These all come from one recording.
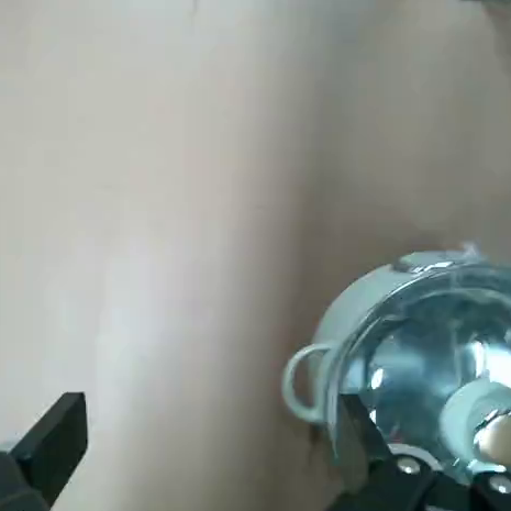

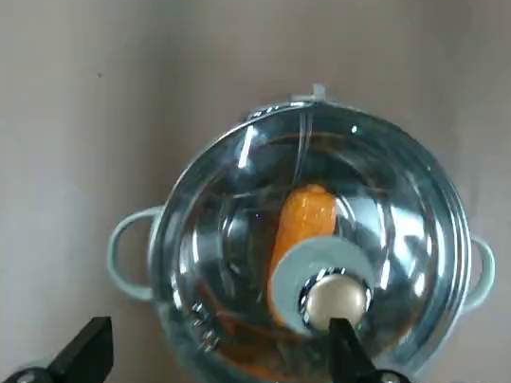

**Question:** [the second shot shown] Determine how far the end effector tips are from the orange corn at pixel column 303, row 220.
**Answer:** 18.2 centimetres

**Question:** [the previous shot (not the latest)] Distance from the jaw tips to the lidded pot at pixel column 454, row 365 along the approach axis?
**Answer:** 23.7 centimetres

